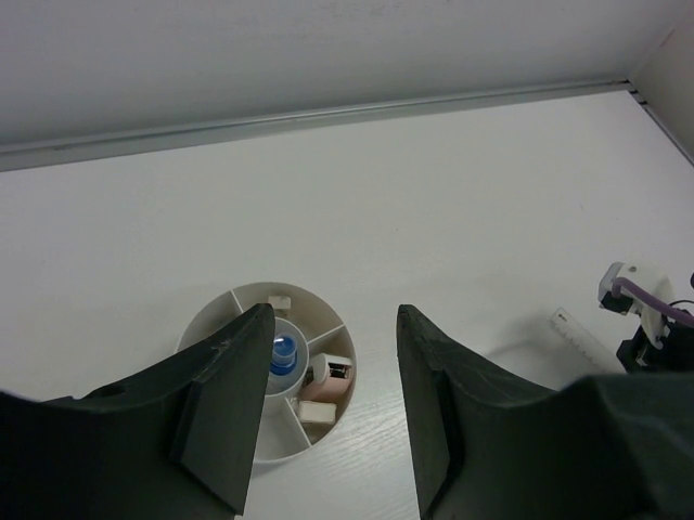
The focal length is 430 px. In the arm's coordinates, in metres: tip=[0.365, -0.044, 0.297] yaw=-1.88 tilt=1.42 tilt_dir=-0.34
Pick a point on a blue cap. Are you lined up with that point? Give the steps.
Blue cap: pixel (283, 363)
Spot straight below the gripper: (296, 424)
Offset right in the picture ≈ -0.015 m
Offset up in the picture ≈ 0.033 m
Picture right, in the arm's axes = (cos(yaw), sin(yaw)) = (cos(-1.88), sin(-1.88)) = (-0.304, -0.953)
Picture up, in the arm's axes = (-sin(yaw), cos(yaw)) = (0.953, -0.304)
Move = offset right × picture right + offset up × picture up = -0.015 × (-0.304, -0.953) + 0.033 × (0.953, -0.304) = (0.036, 0.004) m
Goal = tip + move = (0.365, -0.044) + (0.036, 0.004) = (0.401, -0.040) m
Length of the move = √(0.036² + 0.004²) = 0.036 m
Lined up (within 0.02 m)? 0.036 ≥ 0.02, so no
